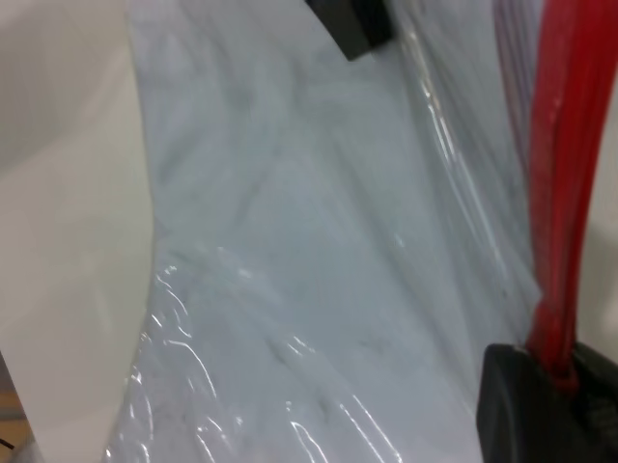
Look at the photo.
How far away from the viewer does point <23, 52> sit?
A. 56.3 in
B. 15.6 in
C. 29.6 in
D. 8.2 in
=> B. 15.6 in
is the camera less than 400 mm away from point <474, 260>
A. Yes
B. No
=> A. Yes
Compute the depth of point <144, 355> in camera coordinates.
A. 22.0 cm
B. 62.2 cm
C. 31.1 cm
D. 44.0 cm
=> C. 31.1 cm
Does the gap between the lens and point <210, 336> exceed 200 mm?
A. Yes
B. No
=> A. Yes
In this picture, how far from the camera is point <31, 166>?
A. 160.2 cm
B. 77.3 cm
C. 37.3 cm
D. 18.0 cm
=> C. 37.3 cm
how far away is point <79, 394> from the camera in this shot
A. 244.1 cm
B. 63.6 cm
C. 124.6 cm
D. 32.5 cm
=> D. 32.5 cm
